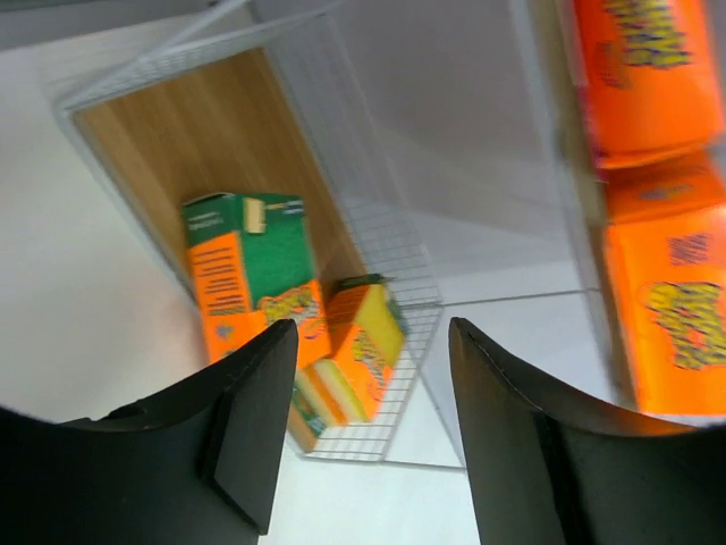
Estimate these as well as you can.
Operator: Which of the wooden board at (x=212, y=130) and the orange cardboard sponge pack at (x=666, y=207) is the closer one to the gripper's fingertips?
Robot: The orange cardboard sponge pack
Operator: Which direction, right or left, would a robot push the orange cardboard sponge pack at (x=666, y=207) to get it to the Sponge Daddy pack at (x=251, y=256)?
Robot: Left
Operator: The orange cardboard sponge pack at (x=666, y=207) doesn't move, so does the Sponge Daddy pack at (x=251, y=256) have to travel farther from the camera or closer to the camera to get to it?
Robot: Closer
